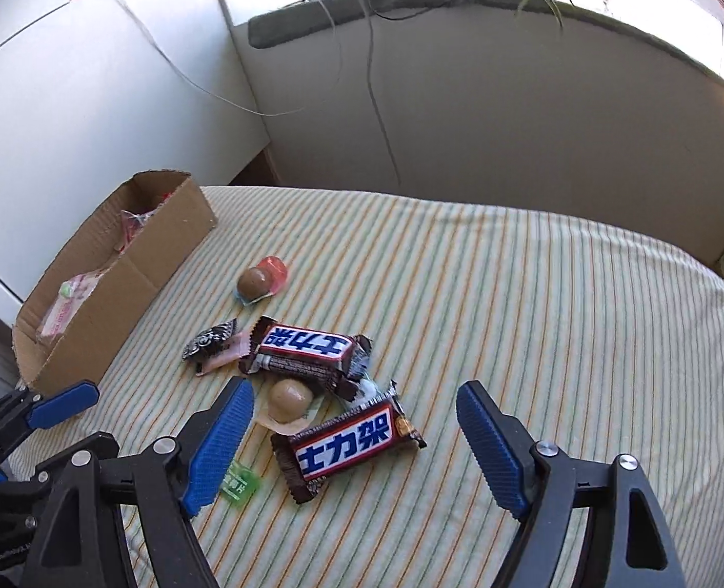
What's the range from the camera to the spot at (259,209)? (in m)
0.295 meters

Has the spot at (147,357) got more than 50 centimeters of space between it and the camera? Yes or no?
no

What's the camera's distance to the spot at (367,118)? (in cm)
54.7 centimeters

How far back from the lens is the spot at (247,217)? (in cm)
29.2 centimeters

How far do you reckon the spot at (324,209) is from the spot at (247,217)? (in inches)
3.2 inches

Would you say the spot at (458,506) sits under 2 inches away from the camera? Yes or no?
no

